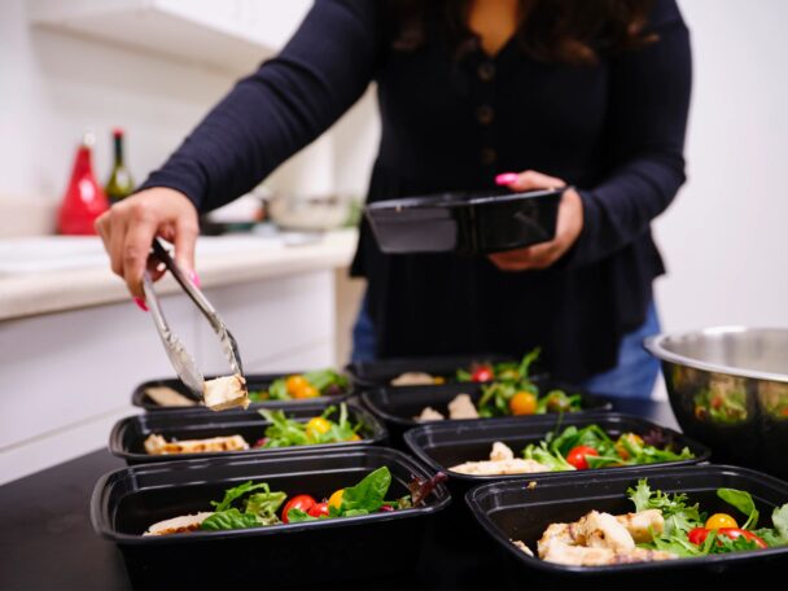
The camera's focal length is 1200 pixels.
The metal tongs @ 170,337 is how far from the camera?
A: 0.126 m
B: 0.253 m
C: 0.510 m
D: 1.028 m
D: 1.028 m
